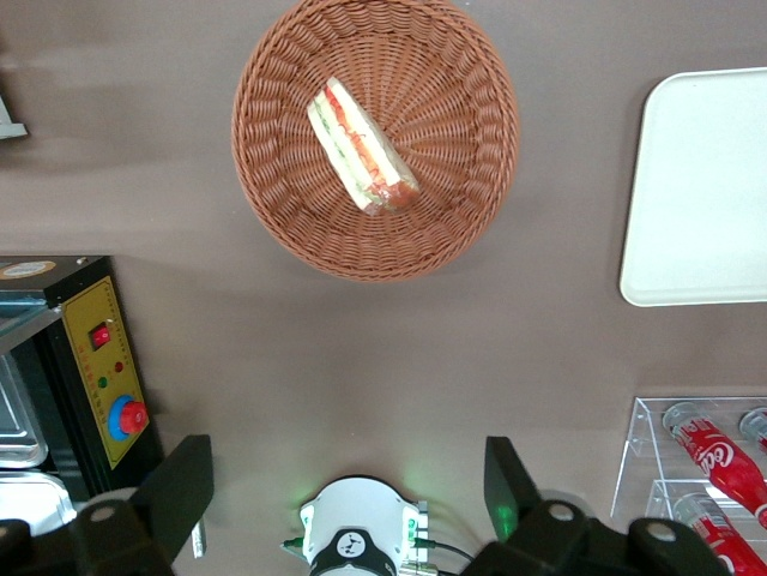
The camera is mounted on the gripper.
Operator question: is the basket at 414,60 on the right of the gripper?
yes
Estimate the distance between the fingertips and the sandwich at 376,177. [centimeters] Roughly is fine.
around 30 cm
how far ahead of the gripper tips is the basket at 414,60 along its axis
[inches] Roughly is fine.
around 14 in
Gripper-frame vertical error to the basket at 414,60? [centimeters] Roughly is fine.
up: 24 cm
